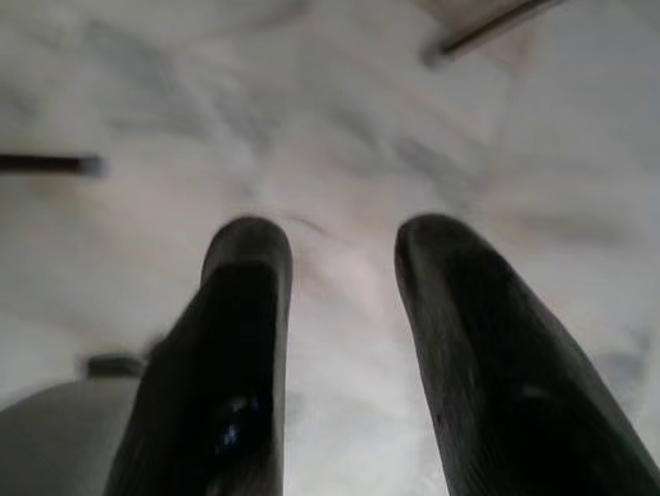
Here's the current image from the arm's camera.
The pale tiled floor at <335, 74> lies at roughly 27.8 inches from the camera.
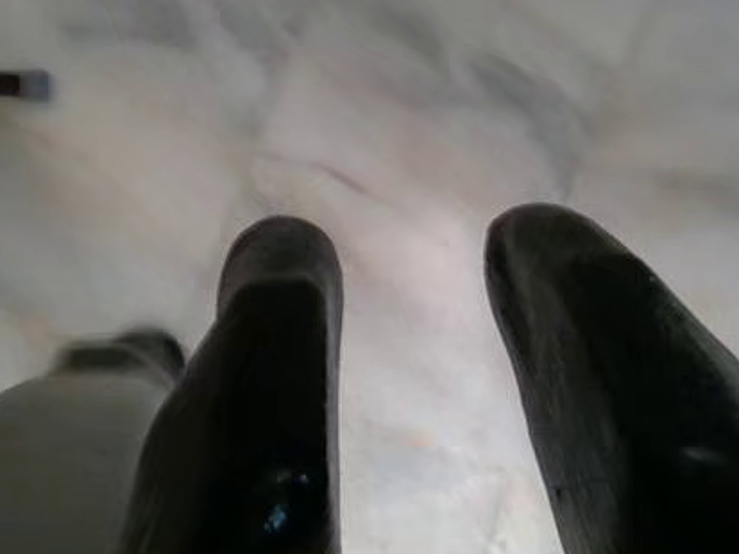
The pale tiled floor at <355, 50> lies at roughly 24.7 inches from the camera.
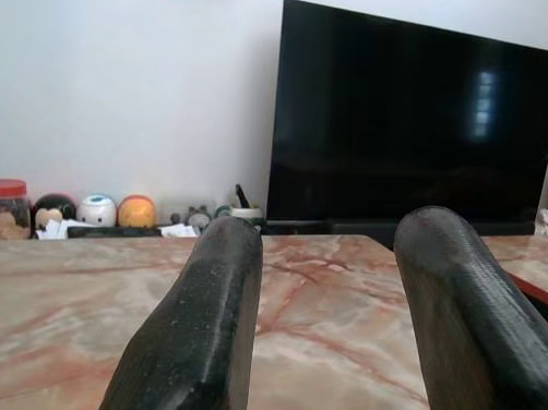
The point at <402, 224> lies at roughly 4.2 inches from the camera.
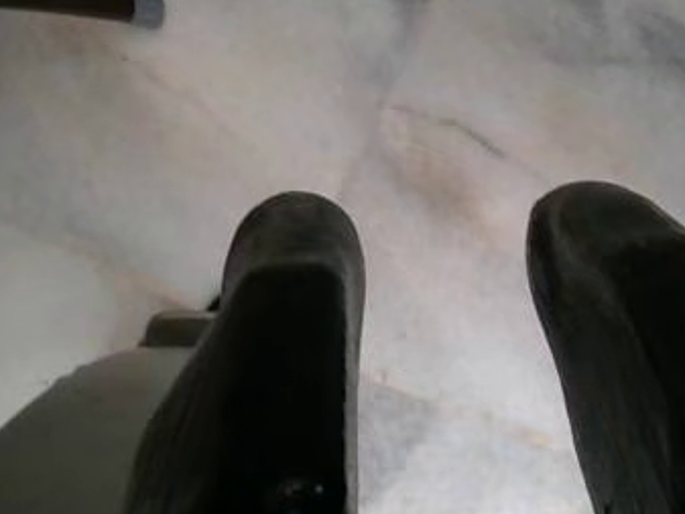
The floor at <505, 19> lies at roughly 24.9 inches from the camera.
